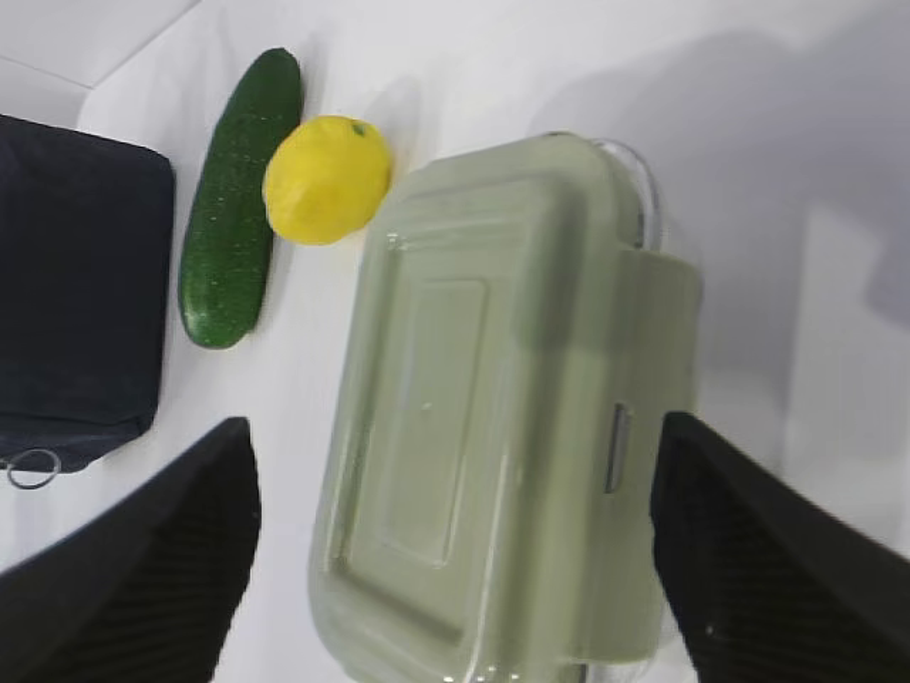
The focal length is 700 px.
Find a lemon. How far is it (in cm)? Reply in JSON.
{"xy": [329, 177], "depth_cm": 28.8}
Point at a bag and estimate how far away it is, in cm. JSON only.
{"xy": [71, 299], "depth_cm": 44.8}
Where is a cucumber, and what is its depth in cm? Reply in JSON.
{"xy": [239, 219], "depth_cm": 37.0}
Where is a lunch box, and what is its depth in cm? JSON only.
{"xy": [498, 357], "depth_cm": 15.6}
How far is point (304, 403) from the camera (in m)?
0.336
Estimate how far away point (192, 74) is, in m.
0.574
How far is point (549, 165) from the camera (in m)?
0.159
